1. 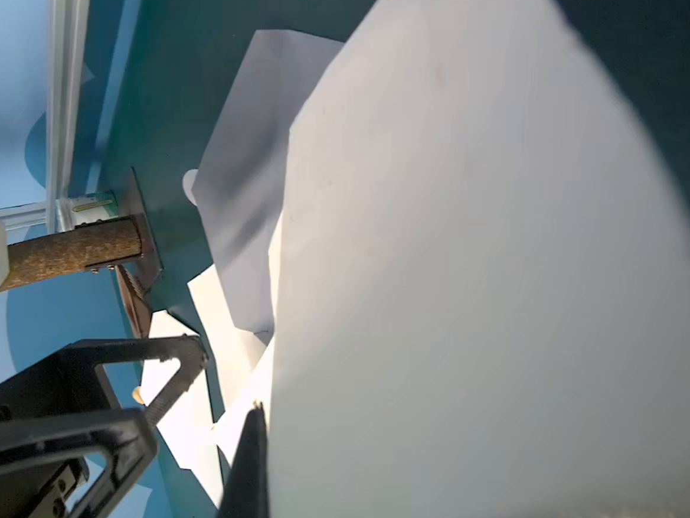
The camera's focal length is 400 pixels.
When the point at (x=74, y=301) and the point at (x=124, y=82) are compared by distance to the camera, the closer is the point at (x=124, y=82).
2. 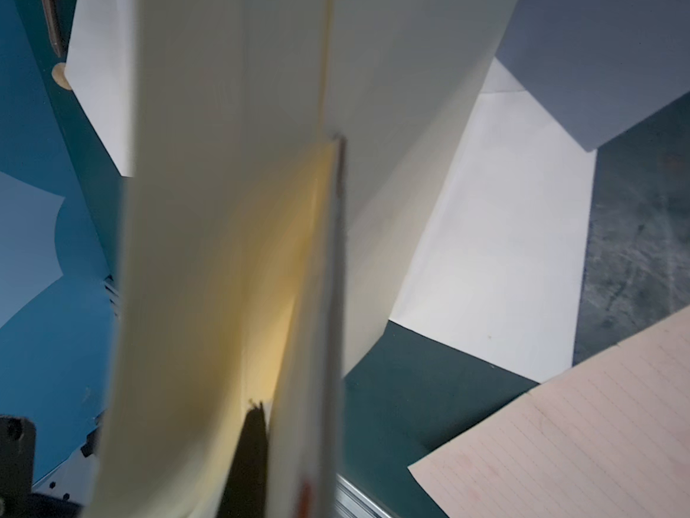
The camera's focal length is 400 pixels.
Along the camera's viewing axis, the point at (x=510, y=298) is 21 cm out.
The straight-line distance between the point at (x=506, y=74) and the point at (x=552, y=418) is 15 cm.
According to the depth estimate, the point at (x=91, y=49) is 31 cm from the camera.
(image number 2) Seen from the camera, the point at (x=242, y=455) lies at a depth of 8 cm.
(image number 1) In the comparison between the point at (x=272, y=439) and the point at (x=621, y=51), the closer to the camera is the point at (x=272, y=439).
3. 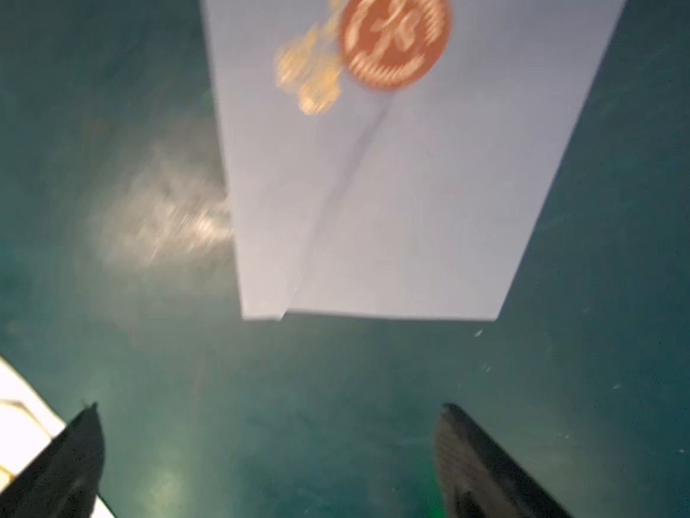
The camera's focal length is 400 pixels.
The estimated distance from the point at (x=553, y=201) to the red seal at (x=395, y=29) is 8 cm.
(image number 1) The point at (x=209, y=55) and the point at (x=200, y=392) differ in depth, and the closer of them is the point at (x=209, y=55).
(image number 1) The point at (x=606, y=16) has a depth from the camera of 13 cm.
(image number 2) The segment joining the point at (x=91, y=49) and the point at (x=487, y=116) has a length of 34 cm.
